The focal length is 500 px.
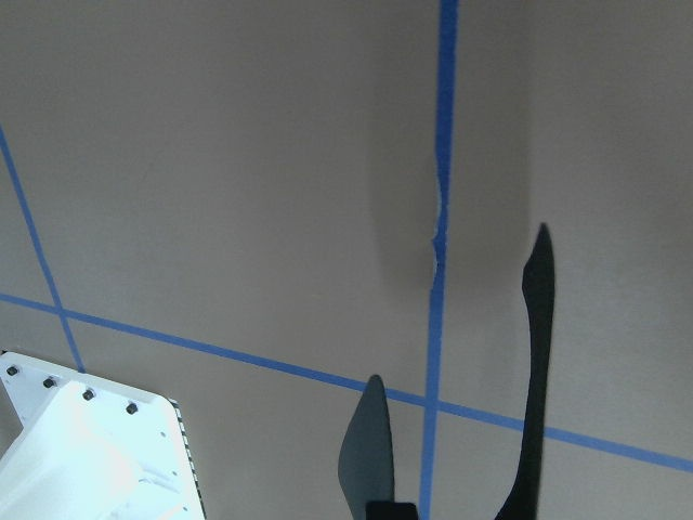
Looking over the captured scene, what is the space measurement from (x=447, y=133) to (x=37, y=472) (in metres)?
0.576

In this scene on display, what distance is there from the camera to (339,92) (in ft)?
1.011

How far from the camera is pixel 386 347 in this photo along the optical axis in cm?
38.3

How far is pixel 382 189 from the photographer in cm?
32.6

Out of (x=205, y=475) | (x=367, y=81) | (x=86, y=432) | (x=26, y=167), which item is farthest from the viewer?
(x=86, y=432)

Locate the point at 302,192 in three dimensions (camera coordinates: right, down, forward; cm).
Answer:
(-3.1, -4.6, 35.2)

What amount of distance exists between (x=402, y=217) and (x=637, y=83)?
0.486ft

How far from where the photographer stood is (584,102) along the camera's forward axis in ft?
0.861

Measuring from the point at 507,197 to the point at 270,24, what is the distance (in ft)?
0.588

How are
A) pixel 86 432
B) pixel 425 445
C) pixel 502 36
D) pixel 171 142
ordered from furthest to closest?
1. pixel 86 432
2. pixel 425 445
3. pixel 171 142
4. pixel 502 36

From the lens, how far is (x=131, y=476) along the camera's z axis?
0.619 metres

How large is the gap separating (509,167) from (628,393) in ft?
0.553

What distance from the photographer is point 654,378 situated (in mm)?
311

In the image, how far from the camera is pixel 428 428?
401 mm

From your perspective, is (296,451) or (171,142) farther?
(296,451)

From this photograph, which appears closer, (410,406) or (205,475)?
(410,406)

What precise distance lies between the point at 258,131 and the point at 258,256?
10.0 centimetres

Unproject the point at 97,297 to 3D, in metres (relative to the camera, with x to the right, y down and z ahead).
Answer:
(-0.247, 0.039, 0.496)

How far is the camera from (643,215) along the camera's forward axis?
0.904ft

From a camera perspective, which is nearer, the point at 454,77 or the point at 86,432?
the point at 454,77

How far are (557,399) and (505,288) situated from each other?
0.295 feet

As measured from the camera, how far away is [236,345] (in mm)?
448

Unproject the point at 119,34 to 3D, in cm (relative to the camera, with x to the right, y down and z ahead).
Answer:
(-16.1, -15.9, 35.3)
